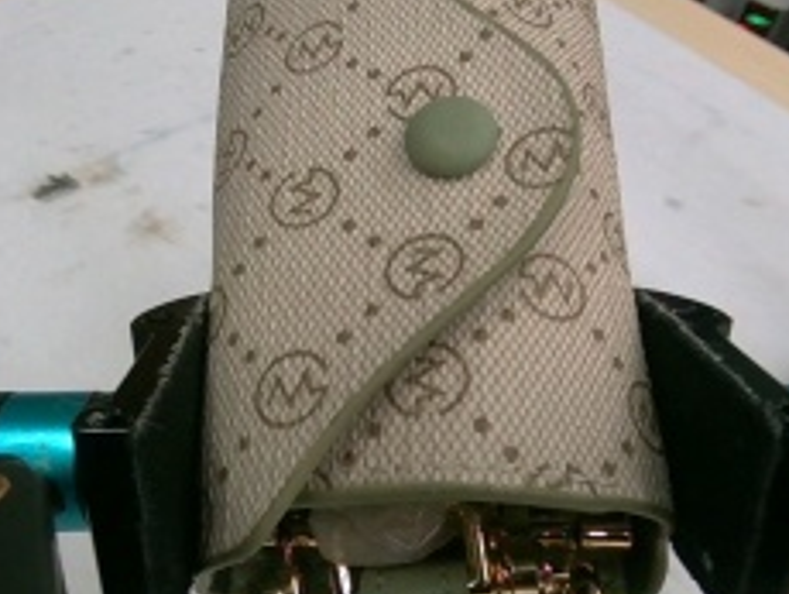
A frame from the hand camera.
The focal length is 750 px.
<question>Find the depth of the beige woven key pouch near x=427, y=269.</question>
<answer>0.085 metres</answer>
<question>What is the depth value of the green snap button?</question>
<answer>0.088 metres</answer>
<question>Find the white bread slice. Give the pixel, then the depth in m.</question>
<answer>I can't spot any white bread slice.</answer>
